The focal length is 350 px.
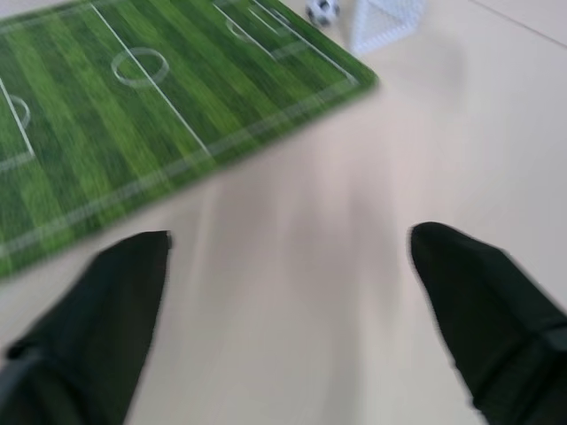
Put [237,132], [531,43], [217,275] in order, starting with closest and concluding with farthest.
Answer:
1. [217,275]
2. [237,132]
3. [531,43]

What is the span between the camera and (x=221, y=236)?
0.16m

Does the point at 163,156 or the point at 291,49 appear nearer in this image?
the point at 163,156

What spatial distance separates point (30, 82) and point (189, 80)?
98 mm

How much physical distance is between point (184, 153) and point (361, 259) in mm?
106

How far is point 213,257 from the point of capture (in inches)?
6.07

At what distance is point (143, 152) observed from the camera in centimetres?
18.6

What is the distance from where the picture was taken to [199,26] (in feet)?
0.85

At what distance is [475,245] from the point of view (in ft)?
0.26

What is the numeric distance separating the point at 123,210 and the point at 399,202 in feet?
0.43

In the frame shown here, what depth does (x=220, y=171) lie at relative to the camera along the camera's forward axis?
18.1 centimetres

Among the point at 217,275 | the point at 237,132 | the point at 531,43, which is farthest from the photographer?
the point at 531,43

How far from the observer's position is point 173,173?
7.04 inches

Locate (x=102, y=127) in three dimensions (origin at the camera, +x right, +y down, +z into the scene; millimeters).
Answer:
(-98, -46, 195)

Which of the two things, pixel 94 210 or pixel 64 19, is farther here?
pixel 64 19

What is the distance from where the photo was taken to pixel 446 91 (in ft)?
0.73

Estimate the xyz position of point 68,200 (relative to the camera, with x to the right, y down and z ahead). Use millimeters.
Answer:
(-99, -5, 164)

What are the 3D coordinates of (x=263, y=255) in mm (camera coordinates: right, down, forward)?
(-6, 20, 156)

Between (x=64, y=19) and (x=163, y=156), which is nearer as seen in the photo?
(x=163, y=156)

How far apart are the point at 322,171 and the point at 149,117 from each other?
10.5 cm

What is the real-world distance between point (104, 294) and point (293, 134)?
153mm

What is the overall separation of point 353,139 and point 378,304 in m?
0.10

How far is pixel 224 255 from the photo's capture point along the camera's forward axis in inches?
6.10
